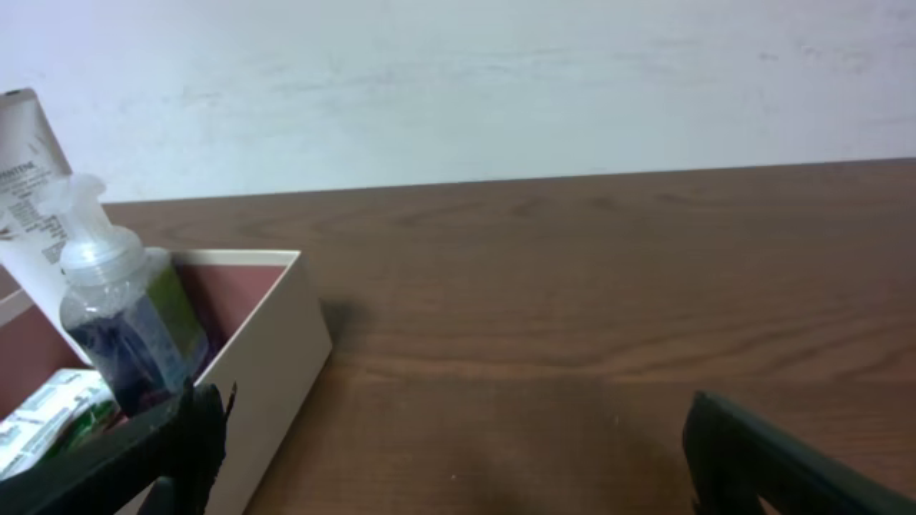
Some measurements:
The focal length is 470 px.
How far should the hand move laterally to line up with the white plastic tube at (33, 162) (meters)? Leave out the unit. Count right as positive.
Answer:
-0.262
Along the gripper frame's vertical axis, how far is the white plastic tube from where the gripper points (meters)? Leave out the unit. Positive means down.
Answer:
-0.005
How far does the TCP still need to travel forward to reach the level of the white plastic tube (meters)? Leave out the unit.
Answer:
0.209
